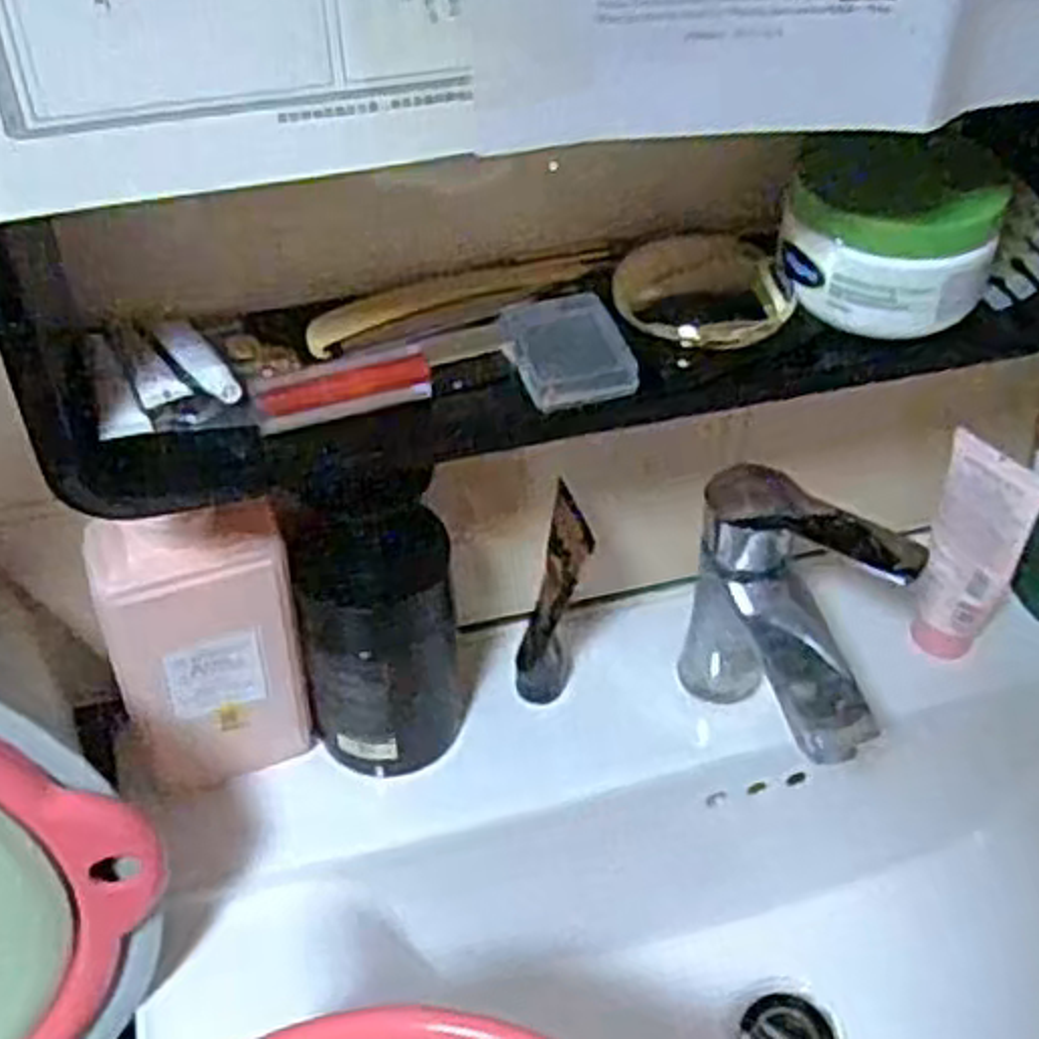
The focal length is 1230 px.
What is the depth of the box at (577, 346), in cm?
52.2
